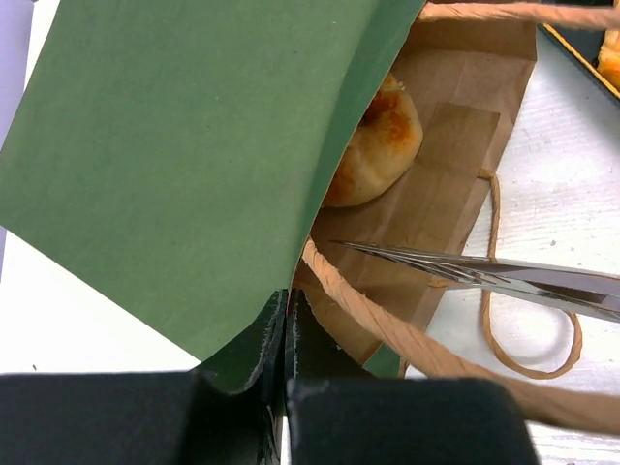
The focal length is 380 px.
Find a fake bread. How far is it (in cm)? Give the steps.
Location: (377, 144)
Edge pixels: (351, 206), (410, 97)
Size in pixels = sqrt((410 - 351)^2 + (206 - 97)^2) = 124 px
Real size: about 7.6 cm
Distance from the camera = focal length * real size / size in pixels = 380 * 7.6 / 124 = 23.3 cm
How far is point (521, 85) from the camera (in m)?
0.222
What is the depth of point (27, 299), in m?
0.370
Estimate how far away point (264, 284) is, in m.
0.161
